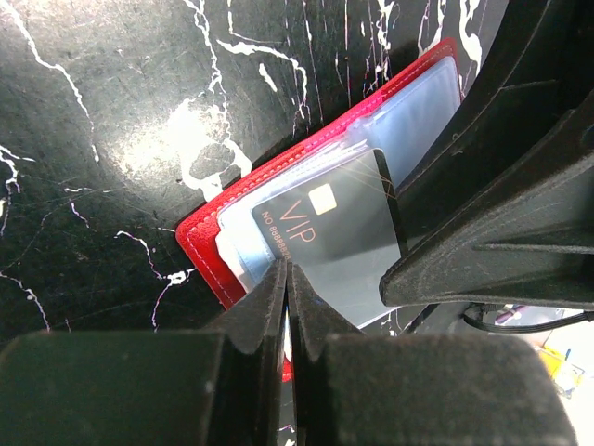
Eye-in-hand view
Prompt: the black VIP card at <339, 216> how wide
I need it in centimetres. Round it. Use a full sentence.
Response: The black VIP card at <339, 216> measures 4cm across.

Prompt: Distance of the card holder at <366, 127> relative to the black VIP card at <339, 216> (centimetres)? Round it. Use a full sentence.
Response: The direct distance between the black VIP card at <339, 216> and the card holder at <366, 127> works out to 4cm.

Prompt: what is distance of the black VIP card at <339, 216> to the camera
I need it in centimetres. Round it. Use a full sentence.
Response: In this image, the depth of the black VIP card at <339, 216> is roughly 14cm.

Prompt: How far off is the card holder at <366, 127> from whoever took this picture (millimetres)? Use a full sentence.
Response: The card holder at <366, 127> has a depth from the camera of 145mm.

